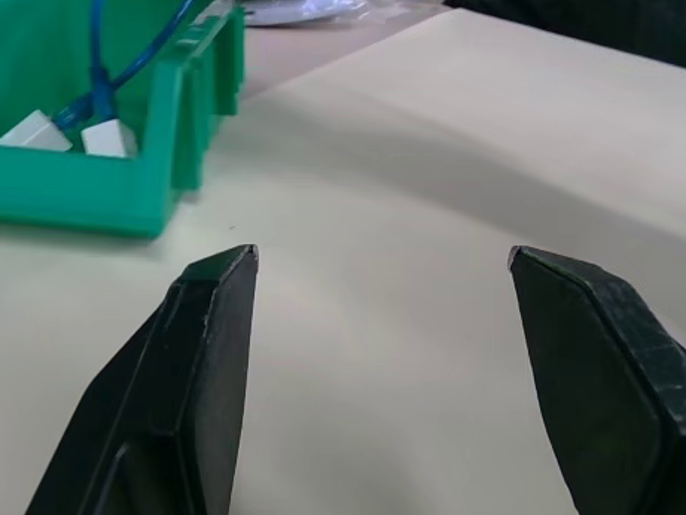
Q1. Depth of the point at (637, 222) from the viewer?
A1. 315 millimetres

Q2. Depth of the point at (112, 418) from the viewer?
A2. 63 millimetres

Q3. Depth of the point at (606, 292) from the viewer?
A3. 77 millimetres

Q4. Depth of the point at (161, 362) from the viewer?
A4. 68 millimetres

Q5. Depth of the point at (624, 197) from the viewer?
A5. 334 millimetres

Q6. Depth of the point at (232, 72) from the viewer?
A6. 327 millimetres

